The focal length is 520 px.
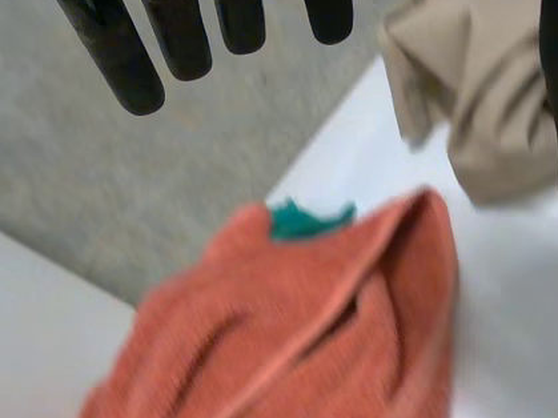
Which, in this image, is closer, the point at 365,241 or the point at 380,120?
the point at 365,241

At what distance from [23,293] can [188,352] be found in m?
0.386

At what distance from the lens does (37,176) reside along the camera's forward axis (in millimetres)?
691

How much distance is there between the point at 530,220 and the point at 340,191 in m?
0.258

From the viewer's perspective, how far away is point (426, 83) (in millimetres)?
368

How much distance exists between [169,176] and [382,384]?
519 mm

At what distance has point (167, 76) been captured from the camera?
2.208 ft

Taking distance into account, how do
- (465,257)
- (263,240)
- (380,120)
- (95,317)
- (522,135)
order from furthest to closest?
1. (95,317)
2. (380,120)
3. (263,240)
4. (465,257)
5. (522,135)

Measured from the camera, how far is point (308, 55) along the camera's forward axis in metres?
0.685

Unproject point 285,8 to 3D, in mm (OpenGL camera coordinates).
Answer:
(9, 256, -665)

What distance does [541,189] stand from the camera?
257mm

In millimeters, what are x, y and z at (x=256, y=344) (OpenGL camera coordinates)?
(-12, -76, -299)

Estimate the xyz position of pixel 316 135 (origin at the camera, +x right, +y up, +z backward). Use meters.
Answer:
(0.052, 0.101, -0.715)

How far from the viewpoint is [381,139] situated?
49.2 centimetres

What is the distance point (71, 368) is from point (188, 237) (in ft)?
0.771

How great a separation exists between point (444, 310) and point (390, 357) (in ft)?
0.115

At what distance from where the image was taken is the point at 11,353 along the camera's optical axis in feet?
1.734

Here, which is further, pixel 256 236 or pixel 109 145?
pixel 109 145

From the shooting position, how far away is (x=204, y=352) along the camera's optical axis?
313 millimetres

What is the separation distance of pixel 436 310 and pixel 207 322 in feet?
0.449

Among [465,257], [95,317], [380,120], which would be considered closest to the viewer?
[465,257]

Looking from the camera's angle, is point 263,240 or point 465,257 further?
point 263,240

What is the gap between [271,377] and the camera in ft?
0.898
